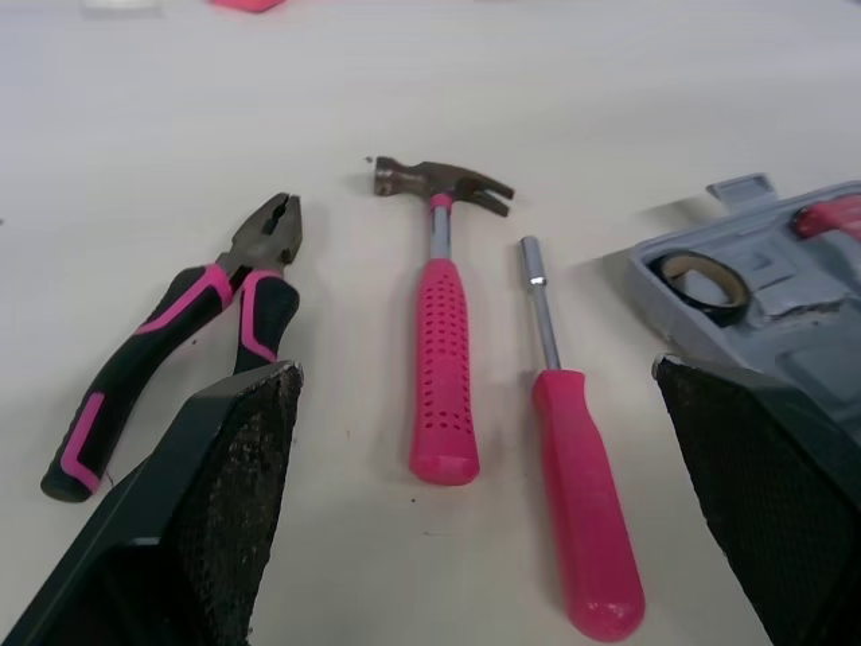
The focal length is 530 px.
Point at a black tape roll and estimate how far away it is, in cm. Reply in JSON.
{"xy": [677, 263], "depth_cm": 24.6}
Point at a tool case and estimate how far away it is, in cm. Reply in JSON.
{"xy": [797, 335], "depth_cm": 22.9}
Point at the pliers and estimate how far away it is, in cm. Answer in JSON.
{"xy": [267, 241], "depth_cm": 22.1}
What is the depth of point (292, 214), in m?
0.234
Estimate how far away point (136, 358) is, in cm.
17.2
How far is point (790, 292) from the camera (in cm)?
24.5
